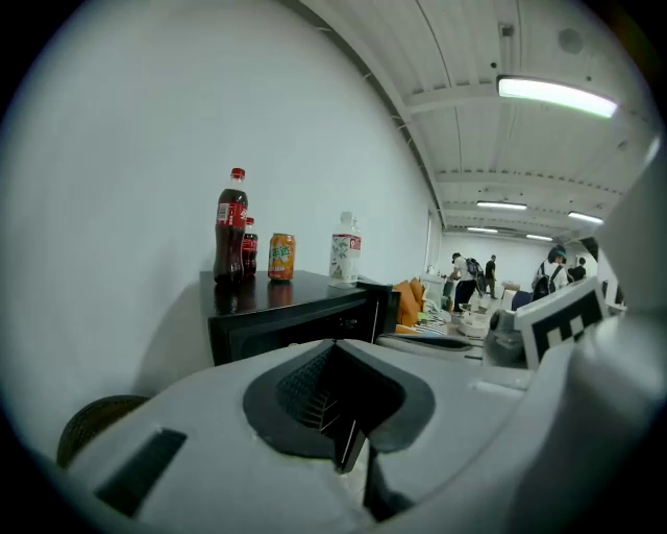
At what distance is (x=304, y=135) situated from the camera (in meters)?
0.622

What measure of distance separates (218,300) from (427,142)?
2950mm

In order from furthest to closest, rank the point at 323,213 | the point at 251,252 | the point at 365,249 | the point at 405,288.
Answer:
1. the point at 405,288
2. the point at 365,249
3. the point at 323,213
4. the point at 251,252

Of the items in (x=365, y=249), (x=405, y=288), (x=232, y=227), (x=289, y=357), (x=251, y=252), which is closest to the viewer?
(x=289, y=357)

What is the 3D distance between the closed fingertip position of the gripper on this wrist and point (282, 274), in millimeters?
287

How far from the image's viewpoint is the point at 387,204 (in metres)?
1.378

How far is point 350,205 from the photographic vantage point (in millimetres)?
963

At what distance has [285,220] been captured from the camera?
0.632 m

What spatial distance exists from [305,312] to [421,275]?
10.646 ft

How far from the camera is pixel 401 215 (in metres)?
1.721

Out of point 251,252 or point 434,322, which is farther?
point 434,322

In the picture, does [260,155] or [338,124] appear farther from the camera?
[338,124]

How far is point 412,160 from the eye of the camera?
195.3 cm

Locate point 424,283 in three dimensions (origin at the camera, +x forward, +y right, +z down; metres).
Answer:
(2.676, 1.671, 0.337)

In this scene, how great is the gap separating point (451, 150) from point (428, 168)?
486 mm

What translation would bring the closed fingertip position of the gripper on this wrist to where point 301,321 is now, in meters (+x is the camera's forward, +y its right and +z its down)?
(0.127, -0.059, 0.036)

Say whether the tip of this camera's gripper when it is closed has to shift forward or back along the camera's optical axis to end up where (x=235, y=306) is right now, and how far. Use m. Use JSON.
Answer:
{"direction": "forward", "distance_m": 0.078}

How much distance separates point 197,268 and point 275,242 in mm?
305

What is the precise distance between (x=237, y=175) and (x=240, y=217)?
0.094 metres

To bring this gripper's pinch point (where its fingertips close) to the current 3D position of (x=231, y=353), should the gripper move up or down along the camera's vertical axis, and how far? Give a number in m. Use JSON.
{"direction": "down", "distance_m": 0.055}

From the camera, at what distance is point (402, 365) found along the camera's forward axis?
7.0 centimetres

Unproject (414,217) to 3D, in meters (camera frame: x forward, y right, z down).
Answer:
(2.175, 1.203, -0.718)

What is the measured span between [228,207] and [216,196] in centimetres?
26.5

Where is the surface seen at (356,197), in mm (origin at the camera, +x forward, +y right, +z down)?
(1002, 151, -452)

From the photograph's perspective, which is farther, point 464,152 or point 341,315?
point 464,152

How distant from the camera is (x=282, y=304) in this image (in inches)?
8.77

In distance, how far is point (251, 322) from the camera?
0.178 m
